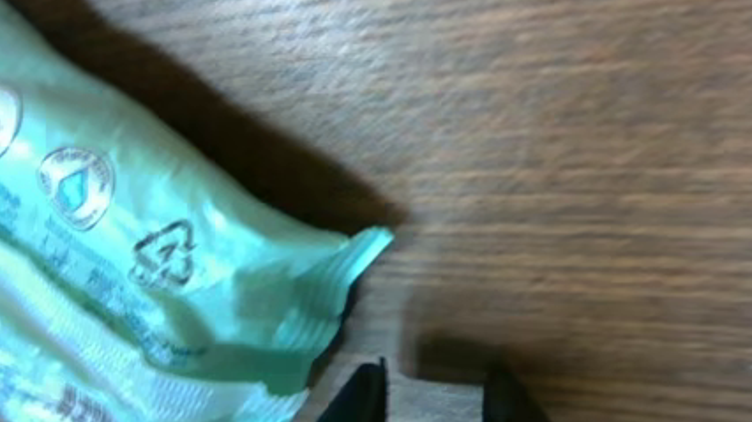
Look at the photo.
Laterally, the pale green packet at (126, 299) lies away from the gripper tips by forty-seven millimetres to the left.
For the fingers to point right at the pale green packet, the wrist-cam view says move up.
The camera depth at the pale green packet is eighty-seven millimetres.
